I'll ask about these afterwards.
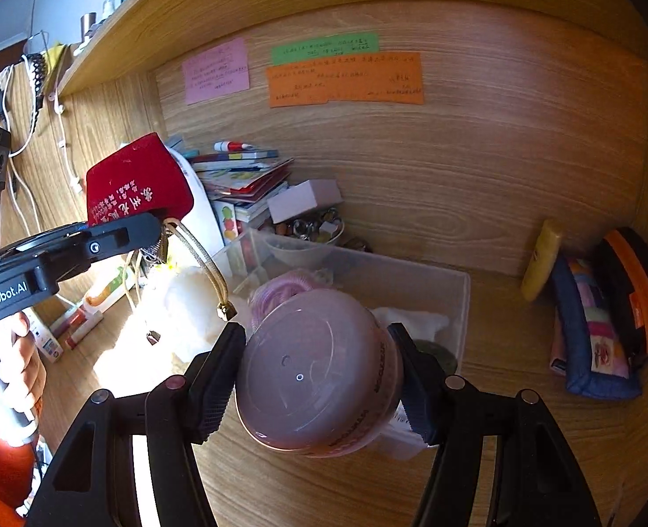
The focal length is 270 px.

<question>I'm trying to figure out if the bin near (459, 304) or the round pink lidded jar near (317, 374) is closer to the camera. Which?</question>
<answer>I'd say the round pink lidded jar.</answer>
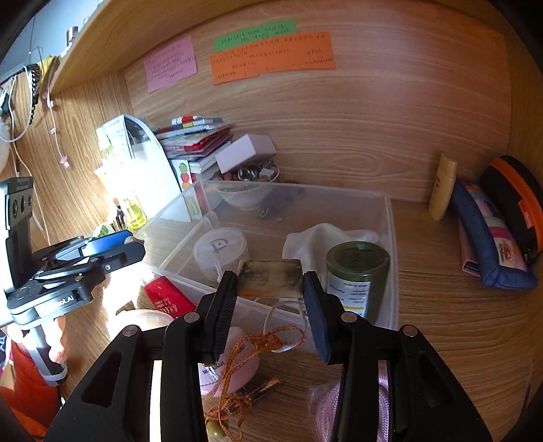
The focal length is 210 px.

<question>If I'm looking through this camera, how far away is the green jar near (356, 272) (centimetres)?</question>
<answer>The depth is 10.6 cm.</answer>
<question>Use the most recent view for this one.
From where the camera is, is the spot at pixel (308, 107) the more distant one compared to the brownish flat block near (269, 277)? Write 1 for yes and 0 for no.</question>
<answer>1</answer>
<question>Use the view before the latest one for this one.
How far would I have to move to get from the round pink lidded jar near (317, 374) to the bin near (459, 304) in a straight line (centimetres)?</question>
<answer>Close to 17.9 cm.</answer>
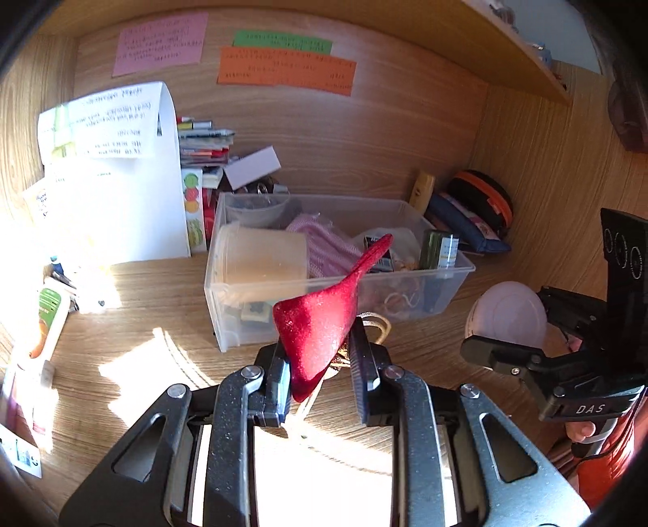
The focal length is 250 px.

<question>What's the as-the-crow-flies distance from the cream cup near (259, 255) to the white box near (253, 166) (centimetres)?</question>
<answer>About 18.3 cm, straight-line.</answer>
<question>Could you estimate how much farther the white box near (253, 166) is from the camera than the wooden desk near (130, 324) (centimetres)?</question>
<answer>Just about 11.1 cm.</answer>
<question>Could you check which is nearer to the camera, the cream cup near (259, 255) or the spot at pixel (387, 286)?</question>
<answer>Should be the cream cup near (259, 255).</answer>
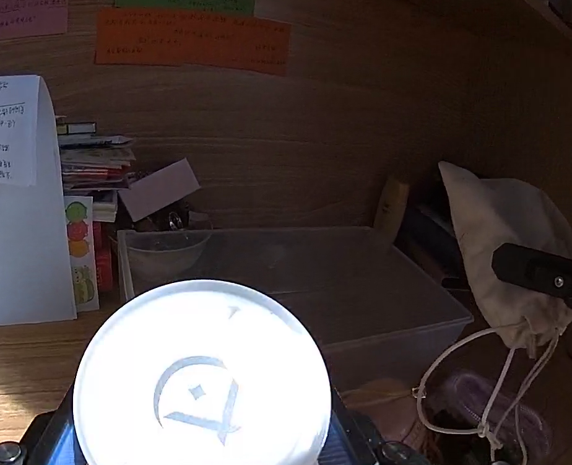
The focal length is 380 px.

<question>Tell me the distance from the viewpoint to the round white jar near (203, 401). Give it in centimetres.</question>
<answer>Approximately 8.1 cm.</answer>
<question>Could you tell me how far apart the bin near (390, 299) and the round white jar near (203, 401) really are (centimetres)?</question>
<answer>It comes to 30.1 cm.</answer>
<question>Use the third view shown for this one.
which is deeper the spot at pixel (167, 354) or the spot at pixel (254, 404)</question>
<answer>The spot at pixel (167, 354).</answer>
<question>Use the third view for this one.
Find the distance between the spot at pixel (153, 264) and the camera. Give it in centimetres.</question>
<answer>Depth: 26.3 cm.</answer>
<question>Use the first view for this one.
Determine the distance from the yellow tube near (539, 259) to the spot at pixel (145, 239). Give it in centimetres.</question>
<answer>Just about 36.9 cm.</answer>
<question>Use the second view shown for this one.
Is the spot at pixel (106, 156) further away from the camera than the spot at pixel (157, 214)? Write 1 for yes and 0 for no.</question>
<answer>1</answer>
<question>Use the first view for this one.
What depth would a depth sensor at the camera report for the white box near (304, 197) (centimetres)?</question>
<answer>31.8 cm or so.</answer>
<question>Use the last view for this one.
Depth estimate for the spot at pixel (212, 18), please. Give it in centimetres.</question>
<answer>I'd say 35.0 cm.</answer>
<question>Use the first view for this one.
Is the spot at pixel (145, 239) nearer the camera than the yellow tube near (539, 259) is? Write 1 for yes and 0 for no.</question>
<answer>1</answer>
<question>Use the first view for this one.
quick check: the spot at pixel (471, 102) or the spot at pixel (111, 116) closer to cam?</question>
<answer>I'd say the spot at pixel (471, 102).</answer>
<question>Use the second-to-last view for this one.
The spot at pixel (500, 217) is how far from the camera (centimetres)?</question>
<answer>Close to 36.5 cm.</answer>
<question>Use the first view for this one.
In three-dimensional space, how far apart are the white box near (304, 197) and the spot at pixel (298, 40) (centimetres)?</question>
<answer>Approximately 21.3 cm.</answer>
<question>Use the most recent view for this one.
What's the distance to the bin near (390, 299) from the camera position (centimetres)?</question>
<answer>It's roughly 35.5 cm from the lens.</answer>
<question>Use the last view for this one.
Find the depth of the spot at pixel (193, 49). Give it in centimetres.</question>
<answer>Estimated at 35.8 cm.</answer>
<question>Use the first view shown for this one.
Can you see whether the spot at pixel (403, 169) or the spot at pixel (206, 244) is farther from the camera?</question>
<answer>The spot at pixel (206, 244) is the more distant one.</answer>
